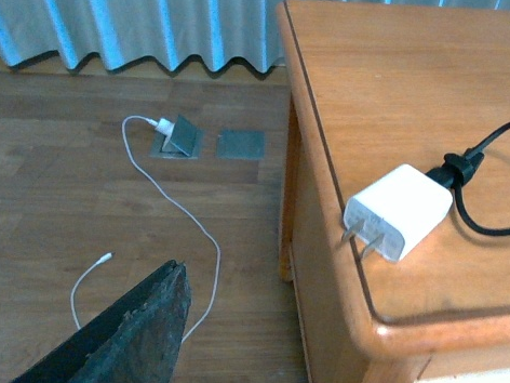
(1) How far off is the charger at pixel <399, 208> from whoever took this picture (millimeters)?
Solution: Around 225mm.
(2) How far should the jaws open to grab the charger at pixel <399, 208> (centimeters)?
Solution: Around 5.2cm.
